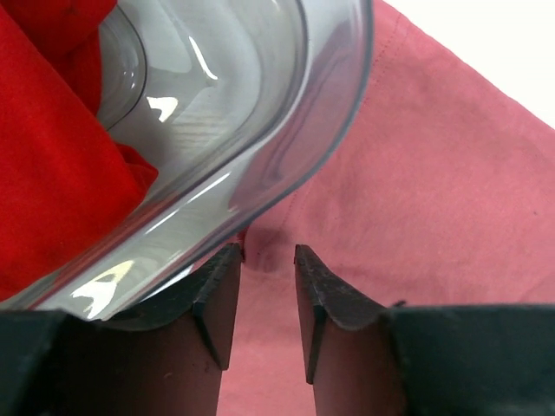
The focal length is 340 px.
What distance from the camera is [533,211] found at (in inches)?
6.95

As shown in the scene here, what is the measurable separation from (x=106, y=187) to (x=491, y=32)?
18.1 centimetres

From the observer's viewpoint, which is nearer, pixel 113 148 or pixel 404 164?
pixel 113 148

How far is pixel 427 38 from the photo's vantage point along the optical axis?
152 millimetres

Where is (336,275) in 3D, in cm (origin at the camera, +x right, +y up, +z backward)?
(1.7, -1.9, -10.4)

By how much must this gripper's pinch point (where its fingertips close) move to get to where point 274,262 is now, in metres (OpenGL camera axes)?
(0.003, -0.009, -0.025)

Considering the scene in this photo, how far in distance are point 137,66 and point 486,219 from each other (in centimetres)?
19.0

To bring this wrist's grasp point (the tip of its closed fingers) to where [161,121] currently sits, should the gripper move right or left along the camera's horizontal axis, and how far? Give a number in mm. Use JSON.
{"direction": "left", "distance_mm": 51}

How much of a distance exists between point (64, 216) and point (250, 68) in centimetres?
9.9

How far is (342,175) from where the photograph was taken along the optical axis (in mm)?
166

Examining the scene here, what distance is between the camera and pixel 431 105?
16.0 cm

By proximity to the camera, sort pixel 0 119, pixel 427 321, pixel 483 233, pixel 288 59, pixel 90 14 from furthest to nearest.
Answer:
1. pixel 483 233
2. pixel 288 59
3. pixel 90 14
4. pixel 0 119
5. pixel 427 321

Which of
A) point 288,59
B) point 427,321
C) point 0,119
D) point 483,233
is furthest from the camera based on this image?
point 483,233

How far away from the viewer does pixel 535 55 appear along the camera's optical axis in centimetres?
15.8

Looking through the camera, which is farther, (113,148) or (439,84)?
(439,84)

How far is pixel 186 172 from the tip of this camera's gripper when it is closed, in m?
0.057

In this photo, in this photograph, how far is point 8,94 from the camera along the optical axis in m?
0.104

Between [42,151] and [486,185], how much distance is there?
19.5cm

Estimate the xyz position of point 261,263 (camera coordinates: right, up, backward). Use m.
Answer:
(-0.010, -0.026, -0.175)

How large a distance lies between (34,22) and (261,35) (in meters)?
0.085

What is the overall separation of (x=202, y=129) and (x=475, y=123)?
0.434 feet

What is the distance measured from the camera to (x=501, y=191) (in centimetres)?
17.3

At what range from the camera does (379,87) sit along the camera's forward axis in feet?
0.511

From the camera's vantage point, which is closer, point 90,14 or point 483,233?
point 90,14

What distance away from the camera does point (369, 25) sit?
0.145 m

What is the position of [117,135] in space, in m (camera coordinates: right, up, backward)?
(-0.079, 0.037, -0.163)

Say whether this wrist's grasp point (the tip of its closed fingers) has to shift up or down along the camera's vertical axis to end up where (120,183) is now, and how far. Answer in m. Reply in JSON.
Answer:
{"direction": "up", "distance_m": 0.027}
